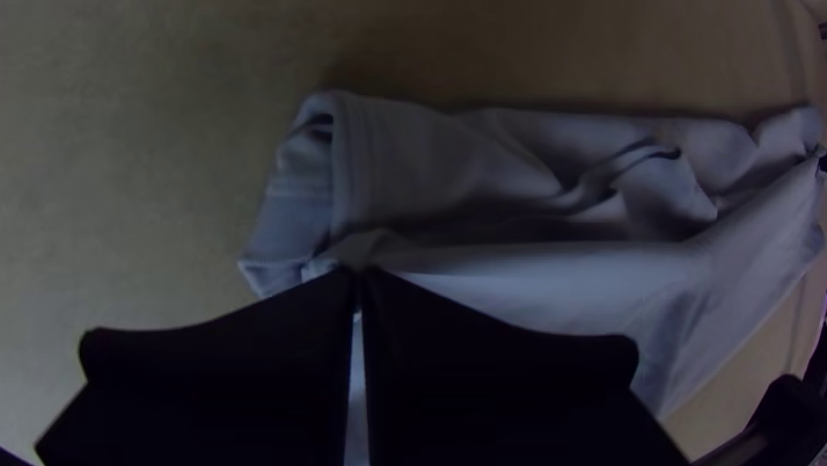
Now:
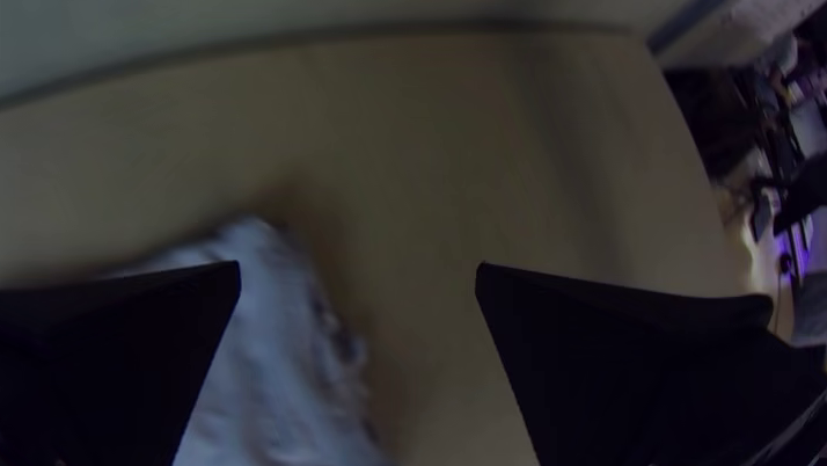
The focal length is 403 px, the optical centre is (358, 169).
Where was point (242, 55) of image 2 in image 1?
out of view
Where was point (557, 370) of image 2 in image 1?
on the gripper
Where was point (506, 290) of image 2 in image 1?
on the gripper
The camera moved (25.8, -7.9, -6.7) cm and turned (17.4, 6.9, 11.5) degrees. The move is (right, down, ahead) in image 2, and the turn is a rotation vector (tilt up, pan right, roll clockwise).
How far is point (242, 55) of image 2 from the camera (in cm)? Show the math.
Match in image 1: out of view, so can't triangulate
Depth ≈ 34.0 cm
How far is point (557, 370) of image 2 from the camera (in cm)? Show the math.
Match in image 1: it moves with the camera, so can't triangulate
Depth ≈ 6.5 cm
